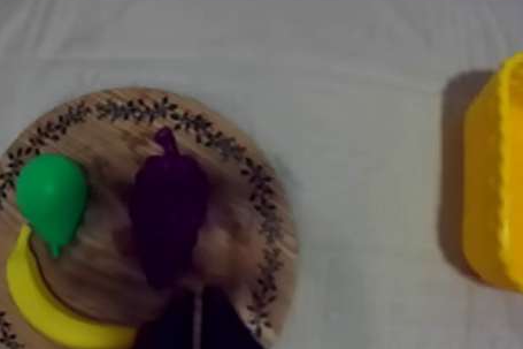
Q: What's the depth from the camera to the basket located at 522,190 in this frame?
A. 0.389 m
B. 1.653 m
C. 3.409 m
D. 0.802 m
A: A.
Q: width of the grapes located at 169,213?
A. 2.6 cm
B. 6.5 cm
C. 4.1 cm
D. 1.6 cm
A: B.
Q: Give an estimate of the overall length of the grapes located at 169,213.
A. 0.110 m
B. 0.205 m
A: A.
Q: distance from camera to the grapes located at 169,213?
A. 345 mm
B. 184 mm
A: A.
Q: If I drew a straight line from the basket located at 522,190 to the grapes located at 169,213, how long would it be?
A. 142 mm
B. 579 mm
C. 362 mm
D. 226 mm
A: C.
